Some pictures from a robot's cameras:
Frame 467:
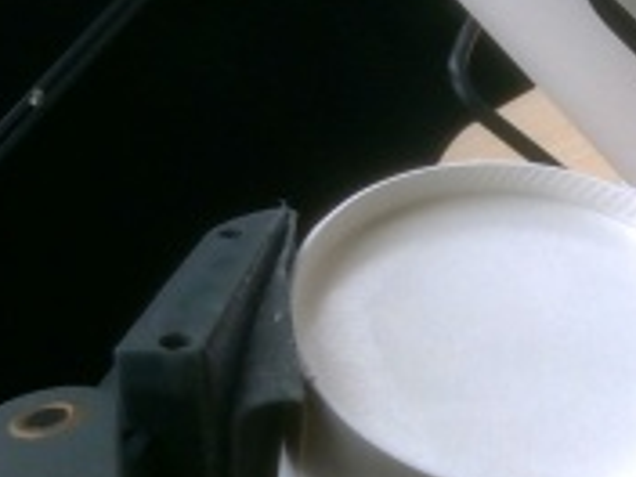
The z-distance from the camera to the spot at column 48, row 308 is 1.239 m.
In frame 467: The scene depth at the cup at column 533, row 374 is 0.080 m.
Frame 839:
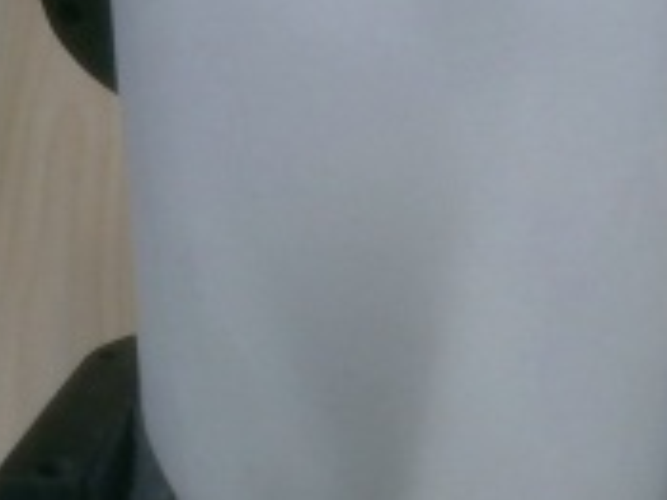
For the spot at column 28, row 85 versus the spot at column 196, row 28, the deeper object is the spot at column 28, row 85.
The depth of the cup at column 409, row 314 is 0.052 m.
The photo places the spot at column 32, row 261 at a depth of 0.198 m.
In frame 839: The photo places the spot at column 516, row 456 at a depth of 0.053 m.
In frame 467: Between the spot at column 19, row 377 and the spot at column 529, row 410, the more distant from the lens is the spot at column 19, row 377.
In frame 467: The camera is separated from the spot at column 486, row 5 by 0.223 m.
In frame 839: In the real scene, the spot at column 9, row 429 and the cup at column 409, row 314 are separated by 0.144 m, point to point.
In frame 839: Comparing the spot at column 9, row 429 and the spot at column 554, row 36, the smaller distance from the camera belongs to the spot at column 554, row 36.
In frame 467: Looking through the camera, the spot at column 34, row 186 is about 1.218 m away.
